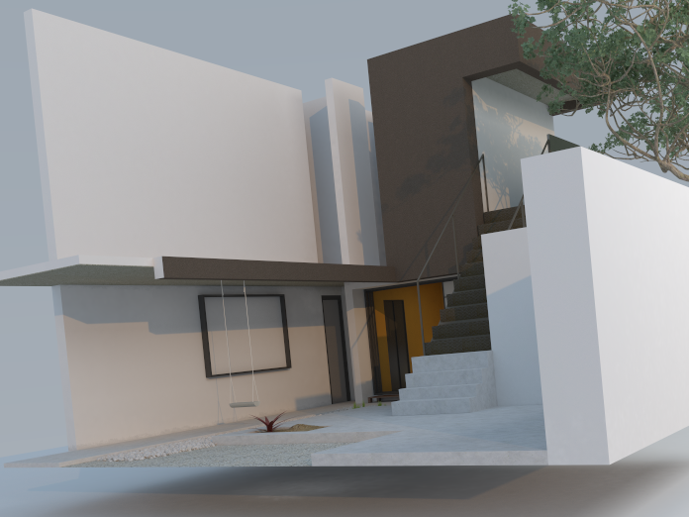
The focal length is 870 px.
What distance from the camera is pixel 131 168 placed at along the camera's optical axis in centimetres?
1304

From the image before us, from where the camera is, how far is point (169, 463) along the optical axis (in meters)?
9.32

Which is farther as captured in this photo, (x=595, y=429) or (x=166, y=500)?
(x=166, y=500)

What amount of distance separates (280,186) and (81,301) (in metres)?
4.82

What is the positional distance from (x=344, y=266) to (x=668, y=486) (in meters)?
6.47

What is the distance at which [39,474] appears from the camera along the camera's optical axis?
15338 mm

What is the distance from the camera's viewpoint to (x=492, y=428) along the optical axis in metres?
8.52

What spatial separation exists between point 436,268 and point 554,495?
6165 millimetres

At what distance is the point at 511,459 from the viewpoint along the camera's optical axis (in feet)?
22.0

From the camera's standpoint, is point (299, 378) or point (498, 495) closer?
point (498, 495)

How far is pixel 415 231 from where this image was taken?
47.6ft

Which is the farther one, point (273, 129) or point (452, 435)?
point (273, 129)

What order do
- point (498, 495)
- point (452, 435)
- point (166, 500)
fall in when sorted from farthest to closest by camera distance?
1. point (166, 500)
2. point (498, 495)
3. point (452, 435)

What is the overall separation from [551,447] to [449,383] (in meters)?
4.70

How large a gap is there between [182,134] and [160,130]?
0.44 m

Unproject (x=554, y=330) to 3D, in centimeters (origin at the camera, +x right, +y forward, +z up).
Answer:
(160, 654, -54)

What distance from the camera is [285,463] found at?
327 inches

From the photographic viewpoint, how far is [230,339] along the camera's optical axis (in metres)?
14.1

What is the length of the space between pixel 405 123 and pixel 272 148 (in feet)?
8.15

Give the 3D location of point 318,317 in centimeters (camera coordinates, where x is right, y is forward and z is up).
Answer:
(-48, 1607, -108)

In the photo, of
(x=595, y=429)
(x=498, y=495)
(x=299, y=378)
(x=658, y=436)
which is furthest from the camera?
(x=299, y=378)

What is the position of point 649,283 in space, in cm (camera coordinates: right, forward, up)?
(266, 752, -21)

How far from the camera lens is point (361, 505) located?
9104mm
